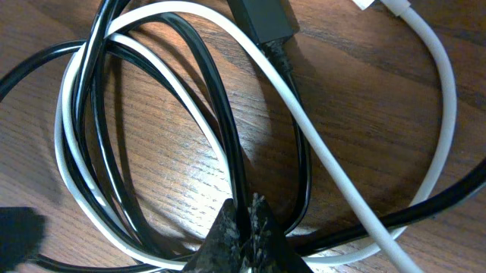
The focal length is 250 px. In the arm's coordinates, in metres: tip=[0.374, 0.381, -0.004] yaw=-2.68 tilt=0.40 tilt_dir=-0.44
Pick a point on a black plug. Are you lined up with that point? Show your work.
Black plug: at (265, 17)
Where the gripper would land: (240, 225)
Offset right in the image: about 0.009 m
Offset up in the image: about 0.075 m
Image right, in the arm's axes = (cos(yaw), sin(yaw)) = (cos(-2.68), sin(-2.68)) = (-0.895, -0.445)
Image up, in the arm's axes = (-sin(yaw), cos(yaw)) = (0.445, -0.895)
Move = offset right * image right + offset up * image up = 0.009 * (-0.895, -0.445) + 0.075 * (0.445, -0.895) = (0.025, -0.071) m
New position = tip + move = (0.374, 0.381) + (0.025, -0.071) = (0.399, 0.310) m
Distance to move = sqrt(0.025^2 + (-0.071)^2) = 0.075 m
Lined up (within 0.02 m)? 0.075 >= 0.02, so no
